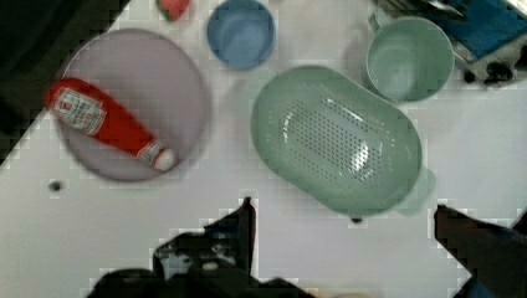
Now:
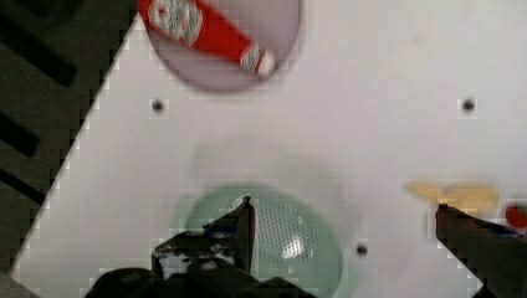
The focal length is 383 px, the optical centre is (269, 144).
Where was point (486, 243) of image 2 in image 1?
on the gripper
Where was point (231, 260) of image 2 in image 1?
on the gripper
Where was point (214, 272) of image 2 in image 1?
on the gripper
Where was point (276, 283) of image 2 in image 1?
on the gripper
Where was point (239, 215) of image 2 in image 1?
on the gripper
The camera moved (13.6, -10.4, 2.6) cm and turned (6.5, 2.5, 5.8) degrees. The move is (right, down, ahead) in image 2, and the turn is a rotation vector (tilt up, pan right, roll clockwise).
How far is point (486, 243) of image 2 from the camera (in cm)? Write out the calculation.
Same point in image 1: it moves with the camera, so can't triangulate
Estimated depth ≈ 13.5 cm
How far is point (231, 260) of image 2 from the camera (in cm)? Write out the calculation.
Same point in image 1: it moves with the camera, so can't triangulate
Estimated depth ≈ 10.9 cm
